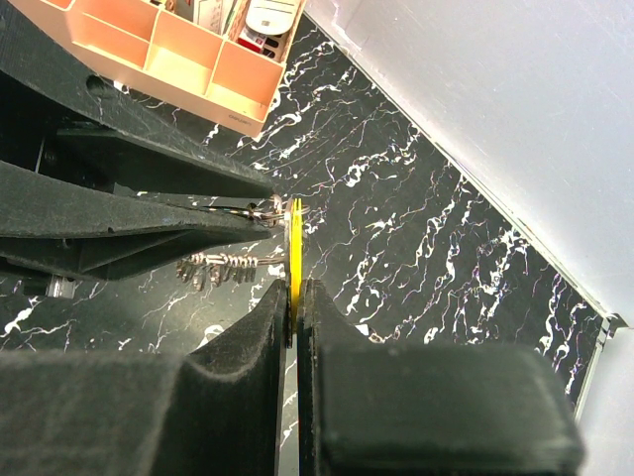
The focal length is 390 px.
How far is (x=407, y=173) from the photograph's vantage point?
0.657 m

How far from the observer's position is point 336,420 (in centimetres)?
3.6

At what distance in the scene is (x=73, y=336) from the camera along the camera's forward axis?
40.9 cm

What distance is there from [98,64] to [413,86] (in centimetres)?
49.2

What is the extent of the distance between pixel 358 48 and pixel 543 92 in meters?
0.315

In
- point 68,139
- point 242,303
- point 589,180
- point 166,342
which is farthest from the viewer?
point 589,180

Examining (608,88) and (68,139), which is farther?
(608,88)

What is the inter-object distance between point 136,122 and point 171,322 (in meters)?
0.353

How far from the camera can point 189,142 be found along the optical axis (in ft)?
0.509

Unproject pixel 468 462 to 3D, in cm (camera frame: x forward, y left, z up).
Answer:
(3.5, -1.4, -2.0)

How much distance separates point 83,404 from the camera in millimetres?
35

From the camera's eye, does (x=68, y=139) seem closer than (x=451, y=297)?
Yes

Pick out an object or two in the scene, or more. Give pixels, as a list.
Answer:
- yellow key (295,249)
- keyring (260,208)
- small metal coil (219,269)

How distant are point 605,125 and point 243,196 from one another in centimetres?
60.2

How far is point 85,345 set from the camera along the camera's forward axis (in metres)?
0.410

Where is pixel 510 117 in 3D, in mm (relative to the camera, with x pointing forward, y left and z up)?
(626, -312, 201)

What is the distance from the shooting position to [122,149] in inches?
5.68

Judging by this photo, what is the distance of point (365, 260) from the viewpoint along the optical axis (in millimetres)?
574
